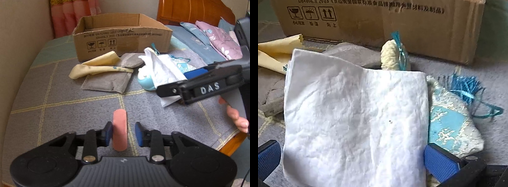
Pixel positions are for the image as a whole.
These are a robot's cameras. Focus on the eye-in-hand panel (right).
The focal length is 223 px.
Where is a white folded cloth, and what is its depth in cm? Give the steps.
Position in the image: (357, 129)
Edges: (284, 123), (428, 128)
Span in pixels = sqrt((428 - 284)^2 + (128 - 123)^2) = 144 px
Physical span ≈ 10.1 cm
Distance = focal length * physical span / span in pixels = 223 * 10.1 / 144 = 15.6 cm
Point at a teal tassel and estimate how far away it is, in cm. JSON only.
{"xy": [466, 85], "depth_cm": 18.7}
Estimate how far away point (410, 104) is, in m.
0.159
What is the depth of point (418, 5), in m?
0.187
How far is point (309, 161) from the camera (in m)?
0.140
